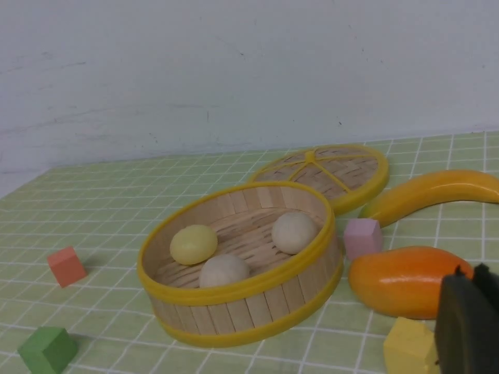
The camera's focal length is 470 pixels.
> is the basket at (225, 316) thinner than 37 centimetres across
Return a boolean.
True
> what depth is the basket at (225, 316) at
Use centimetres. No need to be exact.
45
